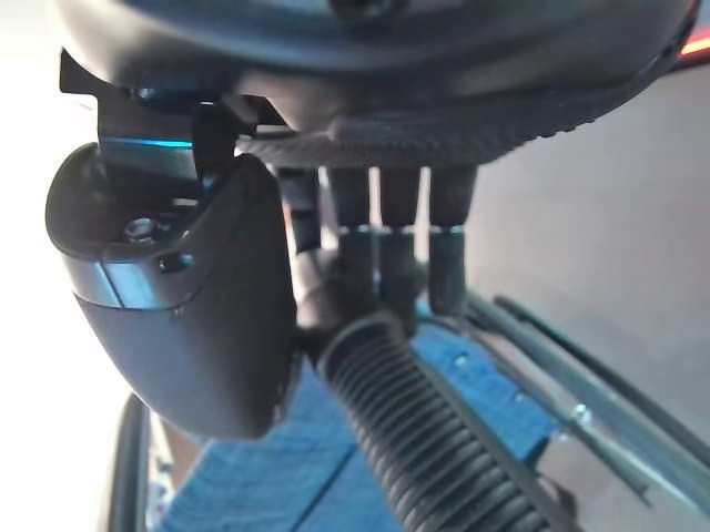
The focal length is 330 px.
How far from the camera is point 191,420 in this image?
3.11 inches

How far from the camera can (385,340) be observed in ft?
0.278

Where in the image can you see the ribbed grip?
(433,432)

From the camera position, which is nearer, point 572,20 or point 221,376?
point 572,20

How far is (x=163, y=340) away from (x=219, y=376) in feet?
0.046

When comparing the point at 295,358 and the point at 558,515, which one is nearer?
the point at 558,515

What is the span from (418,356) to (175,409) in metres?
0.058

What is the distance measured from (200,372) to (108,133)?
0.153ft

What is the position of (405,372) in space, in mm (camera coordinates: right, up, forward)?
(12, -22, 77)

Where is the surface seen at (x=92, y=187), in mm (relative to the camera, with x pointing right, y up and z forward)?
(-46, 16, 59)

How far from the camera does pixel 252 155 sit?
6.4cm

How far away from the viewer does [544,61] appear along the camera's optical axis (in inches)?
1.84

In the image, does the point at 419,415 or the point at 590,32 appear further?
the point at 419,415

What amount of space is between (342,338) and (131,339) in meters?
0.046

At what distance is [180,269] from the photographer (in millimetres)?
55

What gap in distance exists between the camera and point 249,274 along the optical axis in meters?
0.067

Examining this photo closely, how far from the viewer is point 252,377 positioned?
77 mm

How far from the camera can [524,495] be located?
6.1 centimetres
